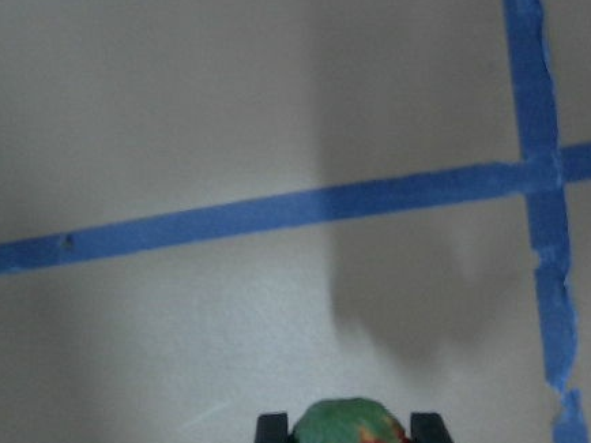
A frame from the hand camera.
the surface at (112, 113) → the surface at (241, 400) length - 9.5 cm
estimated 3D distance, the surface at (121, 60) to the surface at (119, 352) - 9.0 cm
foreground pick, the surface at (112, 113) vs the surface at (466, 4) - the surface at (466, 4)
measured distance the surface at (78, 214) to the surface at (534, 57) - 13.6 cm
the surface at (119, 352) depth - 20.1 cm
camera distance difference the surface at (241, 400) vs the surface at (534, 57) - 3.9 cm
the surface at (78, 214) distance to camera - 19.2 cm
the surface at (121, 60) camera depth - 17.8 cm
